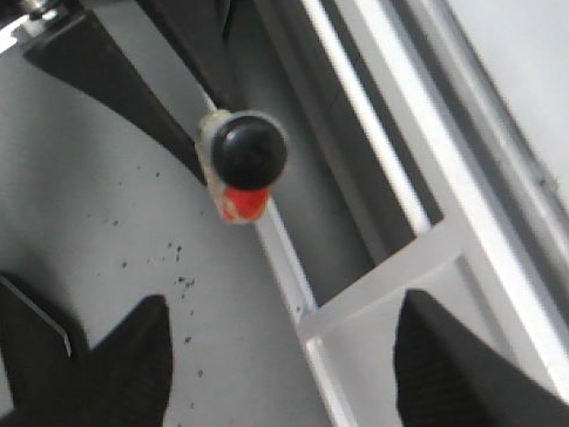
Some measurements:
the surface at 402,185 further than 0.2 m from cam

Yes.

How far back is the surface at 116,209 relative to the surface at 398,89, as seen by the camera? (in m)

0.771

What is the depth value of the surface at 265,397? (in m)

0.987

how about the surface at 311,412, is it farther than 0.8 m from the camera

Yes.

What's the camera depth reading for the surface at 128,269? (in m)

1.033

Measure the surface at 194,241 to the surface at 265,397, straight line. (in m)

0.303

